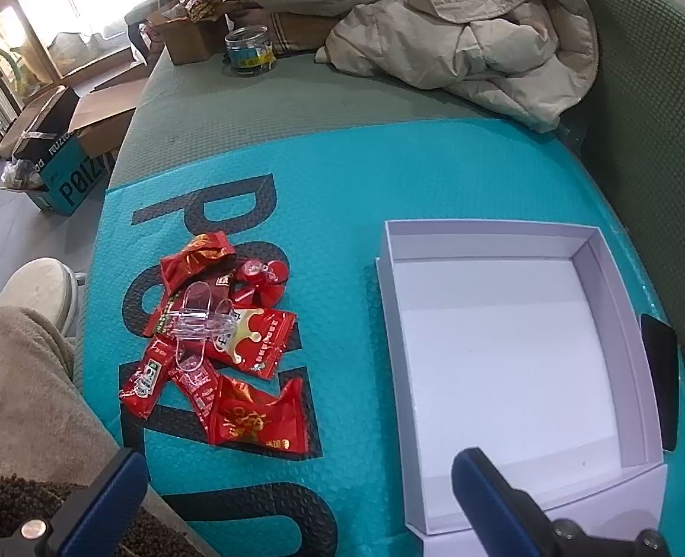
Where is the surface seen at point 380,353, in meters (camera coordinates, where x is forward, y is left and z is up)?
(0.275, -0.030, -0.057)

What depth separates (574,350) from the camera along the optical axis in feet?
0.886

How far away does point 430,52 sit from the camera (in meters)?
0.460

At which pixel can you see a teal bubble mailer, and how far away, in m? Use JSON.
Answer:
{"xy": [333, 182], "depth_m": 0.376}

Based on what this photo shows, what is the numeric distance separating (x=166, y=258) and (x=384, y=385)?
0.777ft

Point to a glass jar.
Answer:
(249, 50)

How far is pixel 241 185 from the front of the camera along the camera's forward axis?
380 mm

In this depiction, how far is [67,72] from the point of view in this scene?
171.6cm

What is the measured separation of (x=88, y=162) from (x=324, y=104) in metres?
0.971

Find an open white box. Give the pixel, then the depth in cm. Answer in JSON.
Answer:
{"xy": [516, 371], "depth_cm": 26.2}

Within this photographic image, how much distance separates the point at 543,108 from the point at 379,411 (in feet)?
1.484

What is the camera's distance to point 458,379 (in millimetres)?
260

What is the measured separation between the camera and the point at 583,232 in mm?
282

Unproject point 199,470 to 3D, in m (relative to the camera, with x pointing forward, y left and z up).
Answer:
(0.228, 0.106, -0.143)

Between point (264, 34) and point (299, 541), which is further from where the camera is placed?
point (264, 34)

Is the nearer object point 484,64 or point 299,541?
point 299,541

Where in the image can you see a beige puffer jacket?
[451,10]

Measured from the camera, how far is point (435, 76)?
0.479 metres

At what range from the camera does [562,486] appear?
0.212 meters

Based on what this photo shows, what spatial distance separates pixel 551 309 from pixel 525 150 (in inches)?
9.31

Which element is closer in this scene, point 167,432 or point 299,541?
point 299,541
